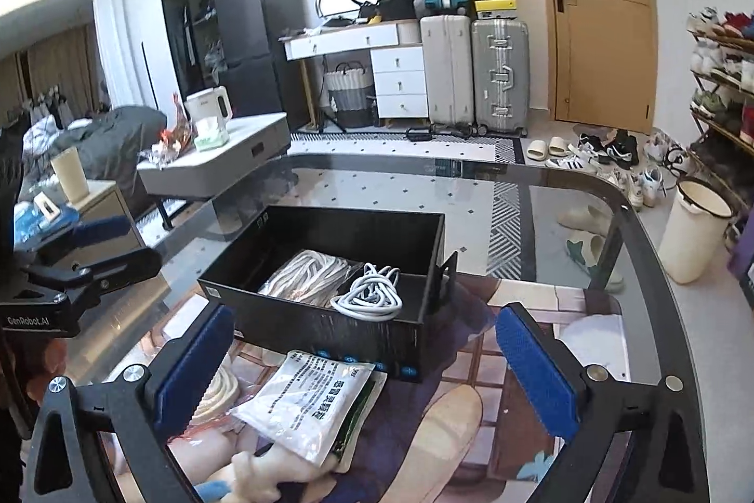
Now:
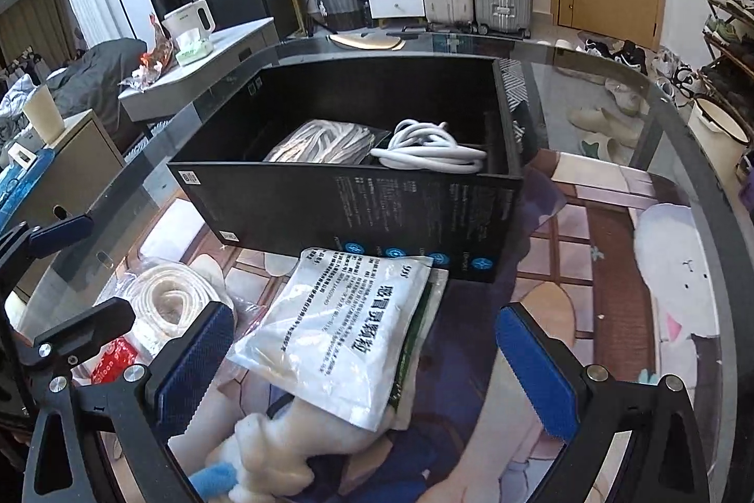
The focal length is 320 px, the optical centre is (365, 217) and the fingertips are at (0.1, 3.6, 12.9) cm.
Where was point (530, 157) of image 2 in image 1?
[449, 299]
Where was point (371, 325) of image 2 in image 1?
[326, 404]
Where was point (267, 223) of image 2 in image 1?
[265, 331]
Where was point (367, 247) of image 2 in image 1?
[331, 354]
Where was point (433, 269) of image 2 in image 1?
[374, 372]
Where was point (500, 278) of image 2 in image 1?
[426, 380]
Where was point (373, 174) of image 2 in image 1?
[331, 314]
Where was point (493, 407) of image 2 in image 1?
[409, 467]
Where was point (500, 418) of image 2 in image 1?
[413, 475]
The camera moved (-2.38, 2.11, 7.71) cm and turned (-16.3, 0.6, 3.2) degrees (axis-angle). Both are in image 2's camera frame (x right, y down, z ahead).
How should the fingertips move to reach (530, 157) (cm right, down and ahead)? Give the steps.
Match in image 1: (449, 299)
Lens distortion: too large to triangulate
Estimated depth: about 13.6 cm
Right of the camera: about 7.9 cm
Down from the camera: about -2.9 cm
Offset = (right, down, depth) - fingertips = (7.9, -2.9, 13.6) - (0.1, 3.6, 12.9) = (7.8, -6.5, 0.7) cm
Is that point where the fingertips would close? no
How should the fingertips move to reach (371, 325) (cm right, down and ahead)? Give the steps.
Match in image 1: (326, 404)
Lens distortion: too large to triangulate
Estimated depth: about 12.2 cm
Right of the camera: about 0.2 cm
Down from the camera: about 4.3 cm
Offset = (right, down, depth) - fingertips = (0.2, 4.3, 12.2) - (0.1, 3.6, 12.9) = (0.1, 0.7, -0.7) cm
Is that point where the fingertips would close? yes
